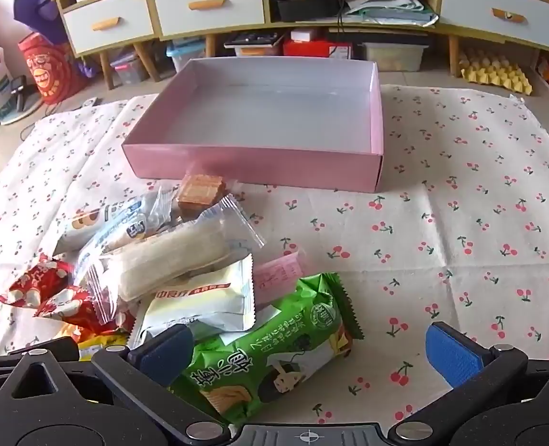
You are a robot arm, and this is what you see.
Between pixel (x=129, y=223) and pixel (x=545, y=432), which is nearer the lens?
=> Pixel (x=545, y=432)
In three-dimensional space, how far apart are pixel (x=306, y=255) and pixel (x=545, y=432)?
=> Around 24.1 cm
How far is pixel (x=306, y=255) from where the picture was taken?
=> Around 28.1 cm
distance pixel (x=142, y=183) and pixel (x=129, y=223)
=> Around 10.5 cm
What depth would a depth sensor at the camera report for pixel (x=291, y=50)?
=> Around 107.8 cm
If you measured straight from pixel (x=290, y=216) to pixel (x=17, y=240) with a ruler, what would you get?
=> Around 31.0 cm
How far into the scene is pixel (x=17, y=240), counting from the camera?
=> Around 33.1 cm
What depth does the camera see pixel (x=142, y=183) at?
=> Around 35.6 cm
